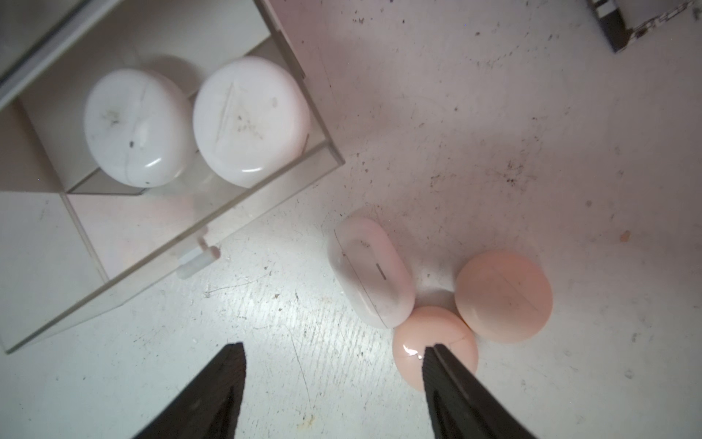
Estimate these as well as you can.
Prompt: Taking 10 inches as the threshold, is pixel x=578, y=85 beyond it from the camera?
1. Yes
2. No
Response: 2

Prompt: Estimate depth: the tabletop seen at x=494, y=132.
1. 3 inches
2. 6 inches
3. 10 inches
4. 2 inches
Response: 2

Prompt: what depth is pixel x=375, y=128 at
1. 6 inches
2. 3 inches
3. 4 inches
Response: 1

